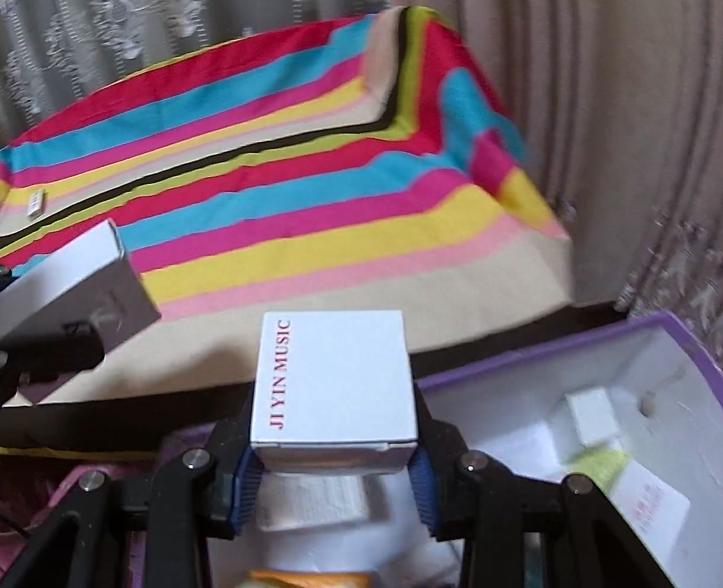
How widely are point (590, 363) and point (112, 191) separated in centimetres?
59.4

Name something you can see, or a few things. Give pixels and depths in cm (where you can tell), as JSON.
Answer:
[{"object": "striped cloth", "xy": [273, 181], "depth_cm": 35.9}, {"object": "bin", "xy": [709, 459]}, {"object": "small tag", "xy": [37, 203], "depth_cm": 45.5}]

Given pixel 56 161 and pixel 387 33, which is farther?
pixel 56 161

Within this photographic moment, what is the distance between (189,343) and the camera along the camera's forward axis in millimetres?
212

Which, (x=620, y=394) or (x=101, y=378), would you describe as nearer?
(x=101, y=378)

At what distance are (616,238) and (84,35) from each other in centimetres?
129.7

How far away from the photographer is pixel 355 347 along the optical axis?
95 millimetres

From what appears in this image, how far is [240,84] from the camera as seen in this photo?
53.8cm

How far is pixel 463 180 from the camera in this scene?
284 mm

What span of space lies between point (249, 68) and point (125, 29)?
0.35 m

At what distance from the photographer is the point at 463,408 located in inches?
7.58

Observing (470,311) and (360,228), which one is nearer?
(470,311)

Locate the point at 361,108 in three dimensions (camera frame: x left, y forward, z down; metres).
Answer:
(-0.003, 0.492, -0.273)

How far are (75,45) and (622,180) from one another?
122.7cm

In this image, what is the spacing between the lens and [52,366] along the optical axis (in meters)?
0.09

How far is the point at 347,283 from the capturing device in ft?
0.78

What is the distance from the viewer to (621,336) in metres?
0.17

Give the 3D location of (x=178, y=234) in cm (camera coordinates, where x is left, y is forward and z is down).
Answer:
(17.0, 30.8, -5.7)
